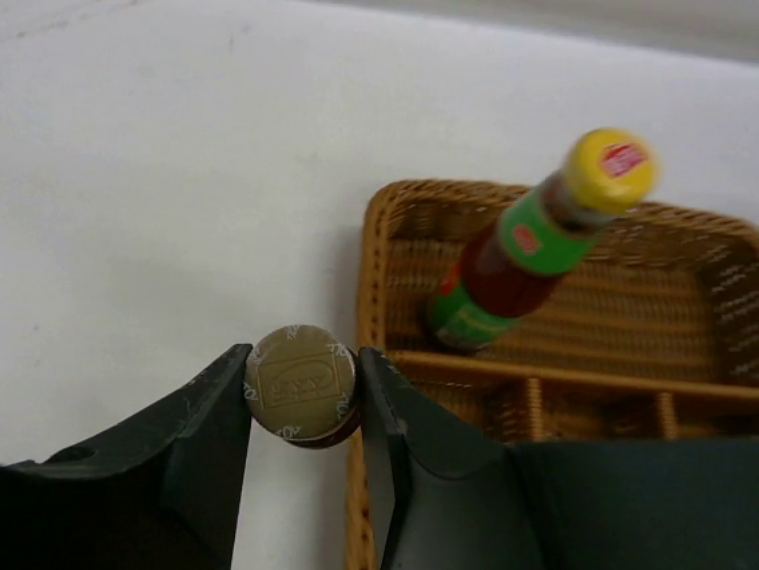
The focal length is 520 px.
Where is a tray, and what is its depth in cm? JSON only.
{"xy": [642, 349], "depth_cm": 37.8}
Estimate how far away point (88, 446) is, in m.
0.079
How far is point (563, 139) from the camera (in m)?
0.452
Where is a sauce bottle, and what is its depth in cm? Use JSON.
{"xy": [511, 266], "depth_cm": 25.1}
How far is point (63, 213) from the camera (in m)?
0.382
